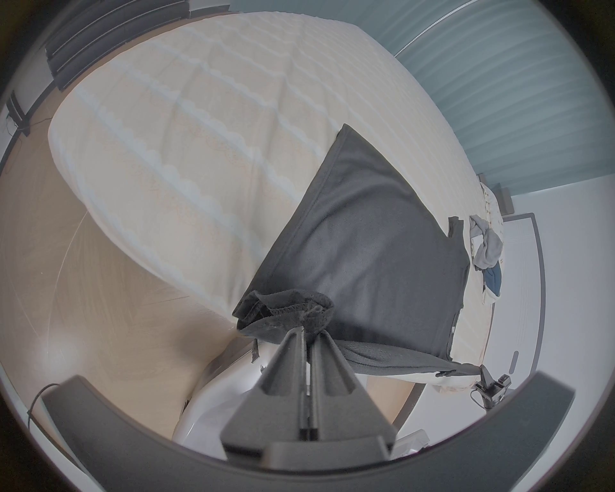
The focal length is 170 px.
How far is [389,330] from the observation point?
224mm

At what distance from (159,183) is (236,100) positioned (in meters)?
0.15

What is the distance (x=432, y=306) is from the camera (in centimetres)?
29.4

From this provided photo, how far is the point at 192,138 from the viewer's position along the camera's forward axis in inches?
5.51

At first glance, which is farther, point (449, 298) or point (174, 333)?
point (174, 333)

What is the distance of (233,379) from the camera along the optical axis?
0.30m

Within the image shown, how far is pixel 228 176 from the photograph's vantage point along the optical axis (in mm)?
157

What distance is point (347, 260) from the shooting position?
0.20 meters

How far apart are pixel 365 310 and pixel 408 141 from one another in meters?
0.43

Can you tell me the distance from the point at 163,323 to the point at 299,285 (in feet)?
1.91

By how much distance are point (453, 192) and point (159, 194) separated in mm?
775

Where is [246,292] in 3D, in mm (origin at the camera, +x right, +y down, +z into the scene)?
(-58, 46, 154)

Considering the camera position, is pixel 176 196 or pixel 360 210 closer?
pixel 176 196

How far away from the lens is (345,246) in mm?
204

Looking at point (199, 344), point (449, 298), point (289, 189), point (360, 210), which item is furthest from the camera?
point (199, 344)

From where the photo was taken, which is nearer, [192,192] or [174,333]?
[192,192]

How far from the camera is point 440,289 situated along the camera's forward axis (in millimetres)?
318

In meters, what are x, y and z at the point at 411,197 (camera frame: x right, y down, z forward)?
(0.211, -0.097, 0.292)

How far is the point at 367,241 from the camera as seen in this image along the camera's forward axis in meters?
0.22

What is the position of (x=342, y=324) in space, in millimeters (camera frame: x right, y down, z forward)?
(44, 96, 190)

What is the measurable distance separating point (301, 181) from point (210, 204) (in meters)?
0.11

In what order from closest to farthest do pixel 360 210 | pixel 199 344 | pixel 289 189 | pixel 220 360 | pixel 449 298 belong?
pixel 289 189, pixel 360 210, pixel 449 298, pixel 220 360, pixel 199 344

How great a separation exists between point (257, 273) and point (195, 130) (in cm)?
17.5
